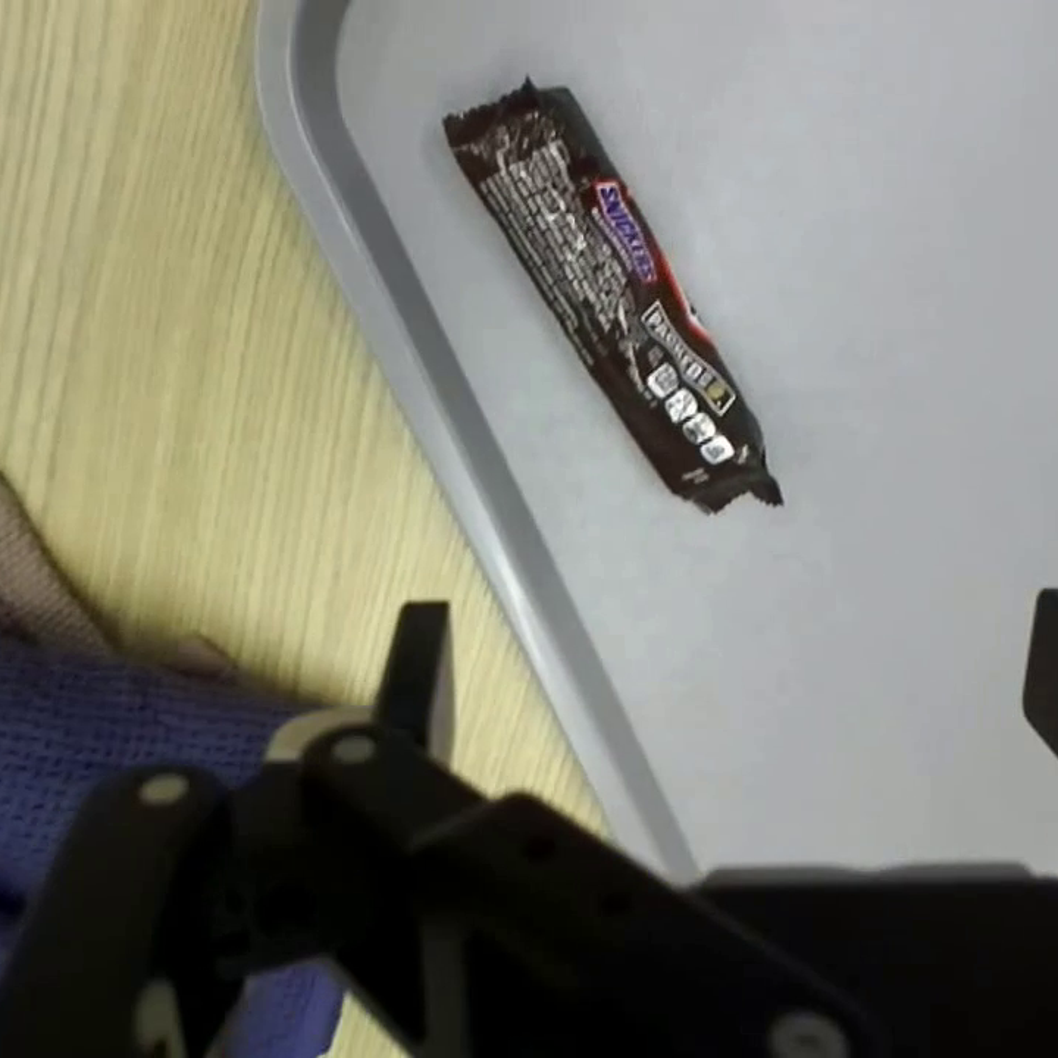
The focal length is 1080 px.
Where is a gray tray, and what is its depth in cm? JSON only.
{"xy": [1036, 218], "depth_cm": 32.2}
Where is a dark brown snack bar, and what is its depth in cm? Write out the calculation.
Position in the image: (534, 163)
Edges: (498, 101), (732, 498)
Size in pixels = √((732 - 498)² + (498 - 101)²) = 461 px
True size ≈ 12.8 cm
Depth = focal length × true size / size in pixels = 1080 × 12.8 / 461 = 30.0 cm
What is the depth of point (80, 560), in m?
0.32
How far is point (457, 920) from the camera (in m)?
0.09
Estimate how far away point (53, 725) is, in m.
0.29
